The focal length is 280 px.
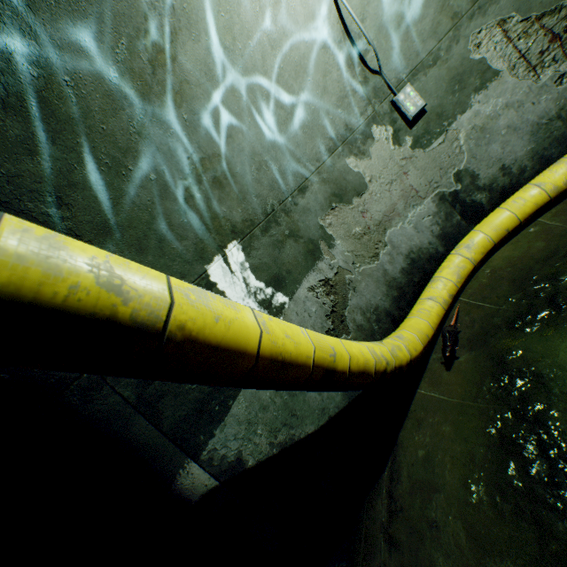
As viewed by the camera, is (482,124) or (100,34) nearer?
(100,34)

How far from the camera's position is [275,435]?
249 cm

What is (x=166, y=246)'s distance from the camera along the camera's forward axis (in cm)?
251

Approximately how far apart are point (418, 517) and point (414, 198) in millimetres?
4027

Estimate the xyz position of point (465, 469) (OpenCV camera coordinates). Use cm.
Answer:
(171, 174, 266)

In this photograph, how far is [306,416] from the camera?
2820 mm

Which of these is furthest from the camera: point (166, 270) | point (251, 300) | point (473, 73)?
point (473, 73)

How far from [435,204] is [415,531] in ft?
13.7

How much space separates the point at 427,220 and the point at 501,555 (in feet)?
12.9

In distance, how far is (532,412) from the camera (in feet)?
8.72

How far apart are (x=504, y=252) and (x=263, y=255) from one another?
3670 millimetres

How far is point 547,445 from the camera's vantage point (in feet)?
7.86

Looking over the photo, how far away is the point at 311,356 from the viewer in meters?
1.68

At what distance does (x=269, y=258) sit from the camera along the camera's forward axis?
3451mm

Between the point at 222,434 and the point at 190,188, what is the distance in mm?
2228

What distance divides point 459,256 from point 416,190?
3.98 feet

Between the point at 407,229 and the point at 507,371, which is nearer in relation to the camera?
the point at 507,371

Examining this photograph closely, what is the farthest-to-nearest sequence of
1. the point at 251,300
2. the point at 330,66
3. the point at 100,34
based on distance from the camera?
the point at 330,66 > the point at 251,300 > the point at 100,34

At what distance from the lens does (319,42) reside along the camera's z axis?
3.45 metres

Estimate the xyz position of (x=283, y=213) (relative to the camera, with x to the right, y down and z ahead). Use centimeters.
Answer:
(-1, -92, 374)

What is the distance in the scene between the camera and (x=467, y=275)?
421 centimetres

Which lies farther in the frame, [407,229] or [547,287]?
[407,229]

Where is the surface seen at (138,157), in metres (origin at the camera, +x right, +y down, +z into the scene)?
(-1.16, -1.01, 2.27)
